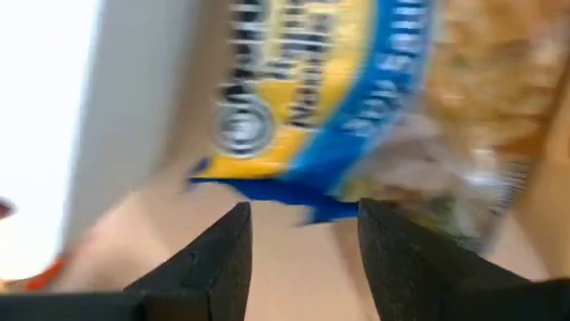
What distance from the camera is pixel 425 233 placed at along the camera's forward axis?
8.1 centimetres

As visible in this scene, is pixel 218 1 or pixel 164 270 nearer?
pixel 164 270

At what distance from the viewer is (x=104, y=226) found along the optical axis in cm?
20.5

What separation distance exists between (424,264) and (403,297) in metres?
0.01

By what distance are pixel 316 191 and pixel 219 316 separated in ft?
0.23

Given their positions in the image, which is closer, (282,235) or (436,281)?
(436,281)

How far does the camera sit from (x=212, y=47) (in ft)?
0.54

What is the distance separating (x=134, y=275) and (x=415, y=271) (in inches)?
7.37

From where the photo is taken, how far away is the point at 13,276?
0.11 m

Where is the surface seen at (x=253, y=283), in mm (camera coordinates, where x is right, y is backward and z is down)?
(-18, -193, 69)

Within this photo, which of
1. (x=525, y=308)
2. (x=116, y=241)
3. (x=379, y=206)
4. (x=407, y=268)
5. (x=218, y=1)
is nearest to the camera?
(x=525, y=308)

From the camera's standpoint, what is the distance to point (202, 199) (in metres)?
0.19

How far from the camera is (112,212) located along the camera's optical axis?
20.2 cm

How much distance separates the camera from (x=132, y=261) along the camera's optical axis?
0.21m

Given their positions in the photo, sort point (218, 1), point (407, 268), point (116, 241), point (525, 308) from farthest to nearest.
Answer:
point (116, 241) > point (218, 1) > point (407, 268) > point (525, 308)

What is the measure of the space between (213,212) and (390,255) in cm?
12.3

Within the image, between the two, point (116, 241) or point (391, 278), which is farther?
point (116, 241)

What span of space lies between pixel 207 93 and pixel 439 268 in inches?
5.39

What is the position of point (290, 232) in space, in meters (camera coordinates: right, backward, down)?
(0.003, -0.182, 0.038)

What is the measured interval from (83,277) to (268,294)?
12.3 cm

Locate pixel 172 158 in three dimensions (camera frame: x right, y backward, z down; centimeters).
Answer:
(-6.1, -18.4, -0.1)

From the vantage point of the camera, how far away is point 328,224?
17.7cm

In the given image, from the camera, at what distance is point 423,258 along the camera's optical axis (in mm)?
69
